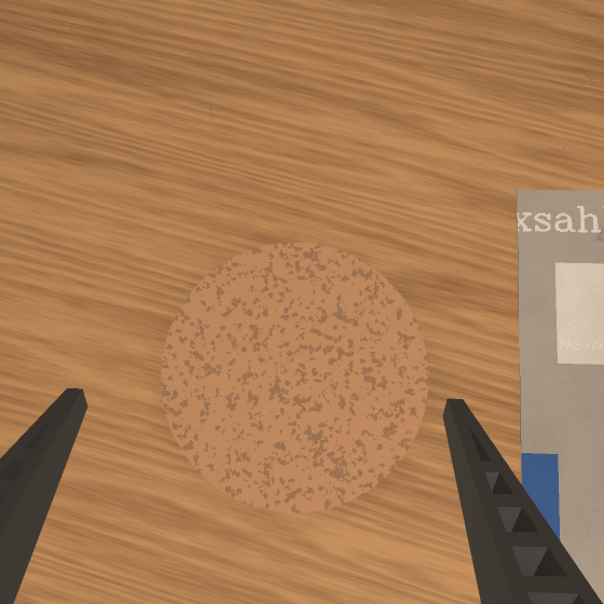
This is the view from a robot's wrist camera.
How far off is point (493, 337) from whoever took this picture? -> The distance from the camera to point (493, 337) comes out to 21.0cm.
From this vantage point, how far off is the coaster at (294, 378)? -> The photo places the coaster at (294, 378) at a depth of 20.7cm.
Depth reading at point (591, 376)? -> Point (591, 376) is at a depth of 20.6cm.
